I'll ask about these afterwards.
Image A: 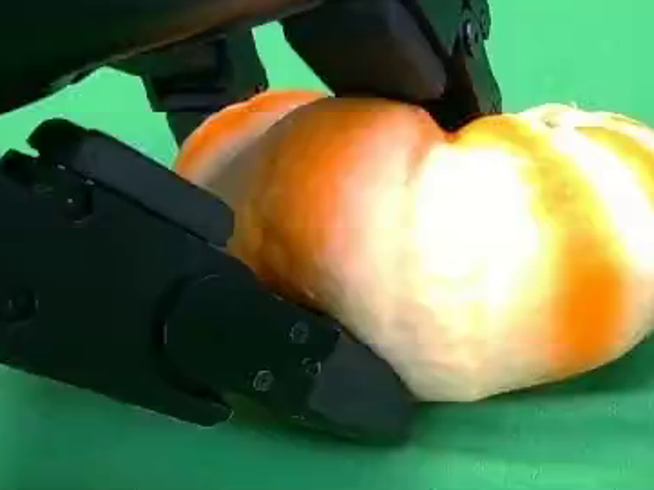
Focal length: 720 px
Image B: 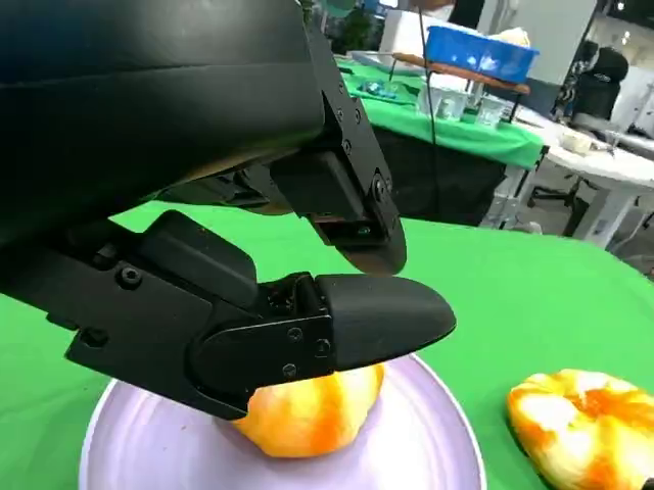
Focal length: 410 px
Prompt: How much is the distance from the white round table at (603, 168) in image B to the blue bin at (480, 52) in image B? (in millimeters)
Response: 405

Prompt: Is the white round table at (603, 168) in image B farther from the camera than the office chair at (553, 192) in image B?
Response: no

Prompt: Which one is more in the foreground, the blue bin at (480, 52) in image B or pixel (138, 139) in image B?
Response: pixel (138, 139) in image B

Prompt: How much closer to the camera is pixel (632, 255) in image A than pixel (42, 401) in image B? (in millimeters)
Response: 101

